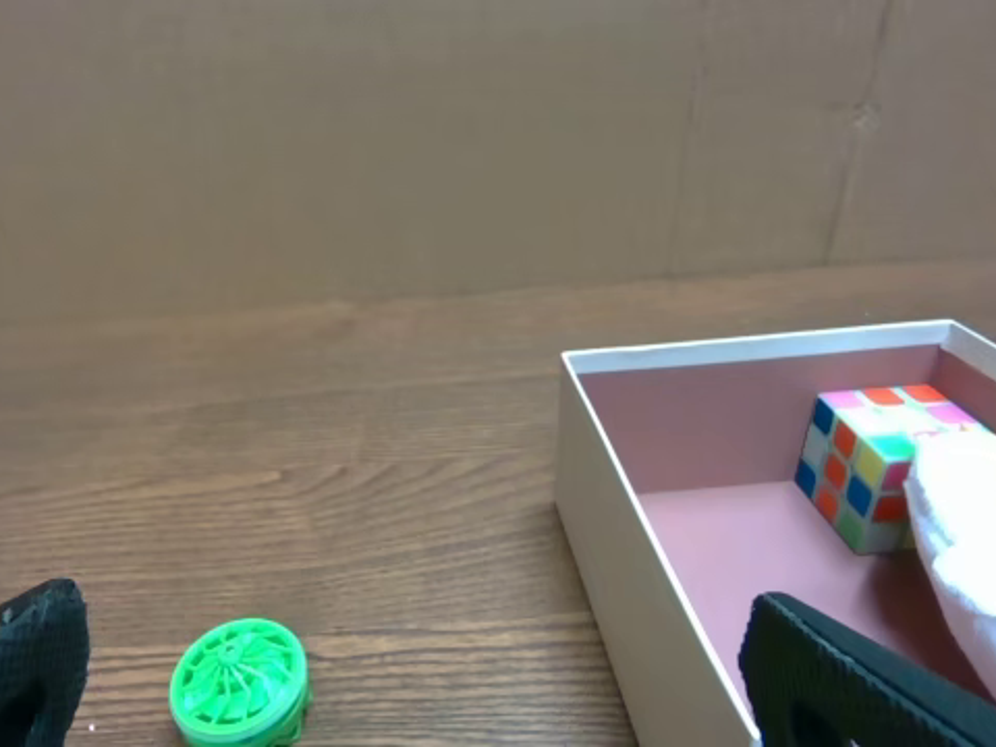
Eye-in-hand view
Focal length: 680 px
> Which way, up or down in the wrist camera picture, should the jaws move so they point straight at the green wheel?
down
> Which side would I find the cube on relative to my fingers, left or right?
right
> How far must the jaws travel forward to reach the level of the cube in cm? Number only.
20
